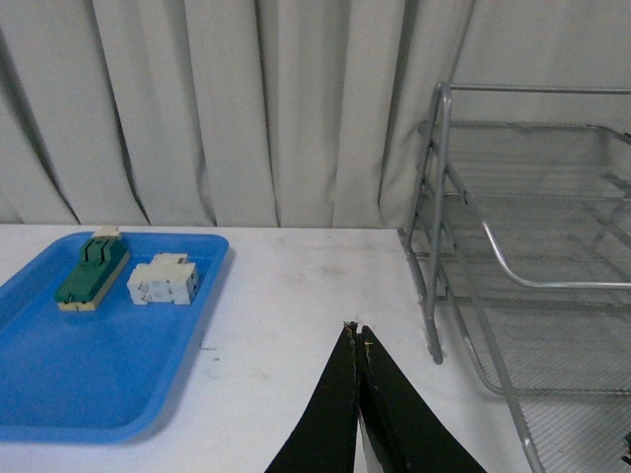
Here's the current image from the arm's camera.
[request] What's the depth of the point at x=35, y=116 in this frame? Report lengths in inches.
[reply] 22.2 inches
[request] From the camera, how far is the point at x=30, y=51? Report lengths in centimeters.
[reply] 51.3 centimeters
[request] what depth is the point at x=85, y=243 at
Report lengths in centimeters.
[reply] 55.0 centimeters
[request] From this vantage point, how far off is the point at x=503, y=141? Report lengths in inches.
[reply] 22.2 inches
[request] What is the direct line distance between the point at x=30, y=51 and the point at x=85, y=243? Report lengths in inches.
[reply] 10.3 inches
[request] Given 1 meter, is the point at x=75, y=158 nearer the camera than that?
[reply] yes
